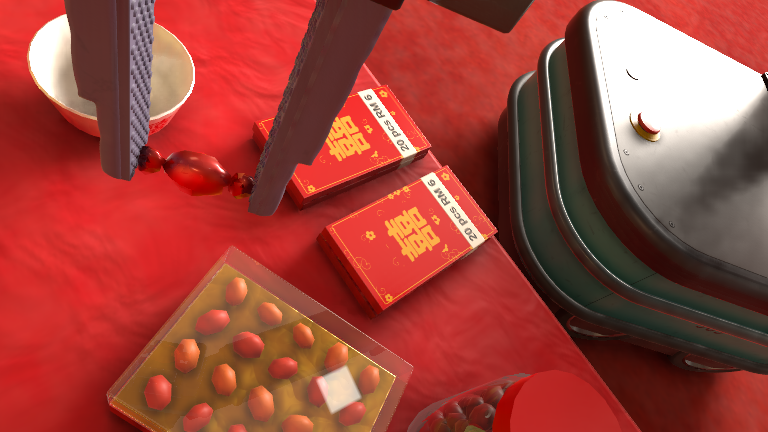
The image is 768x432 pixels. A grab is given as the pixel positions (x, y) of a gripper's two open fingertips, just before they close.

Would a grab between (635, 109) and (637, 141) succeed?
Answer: No

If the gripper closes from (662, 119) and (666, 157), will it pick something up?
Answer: No

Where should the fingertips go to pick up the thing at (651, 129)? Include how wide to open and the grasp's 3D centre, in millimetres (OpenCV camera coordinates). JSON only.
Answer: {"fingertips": [[630, 109], [660, 142]], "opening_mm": 55, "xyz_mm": [328, -113, 641]}

